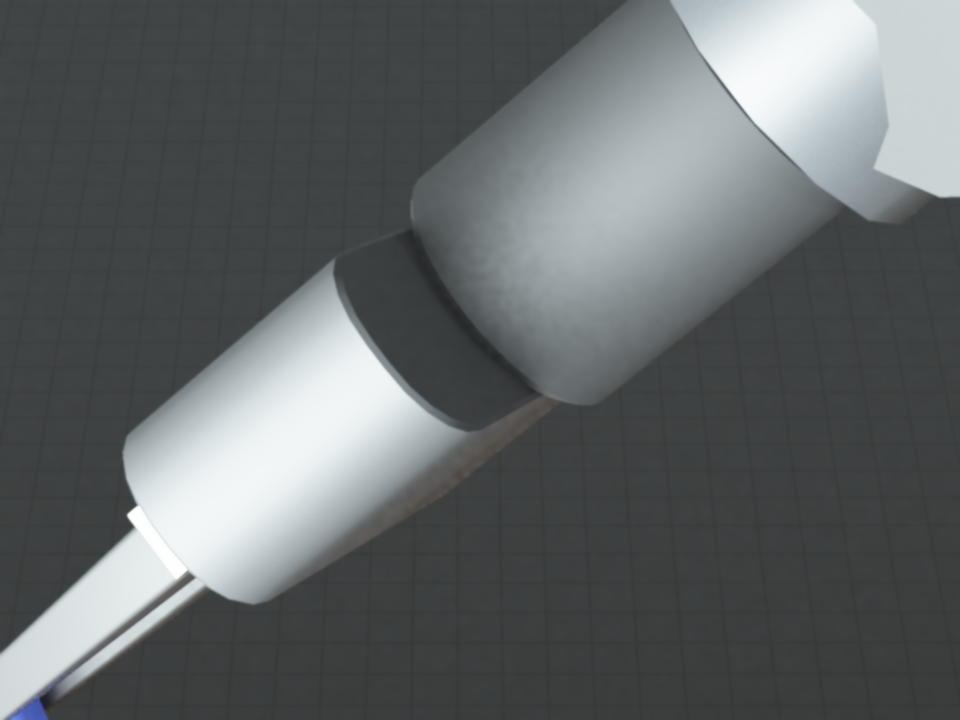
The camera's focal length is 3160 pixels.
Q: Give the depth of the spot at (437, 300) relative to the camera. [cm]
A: 60.8
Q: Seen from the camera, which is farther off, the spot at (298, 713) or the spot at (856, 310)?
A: spot at (856, 310)
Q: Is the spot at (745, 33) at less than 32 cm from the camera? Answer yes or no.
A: no
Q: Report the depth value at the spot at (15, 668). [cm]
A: 64.5
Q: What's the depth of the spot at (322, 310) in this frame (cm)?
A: 57.9
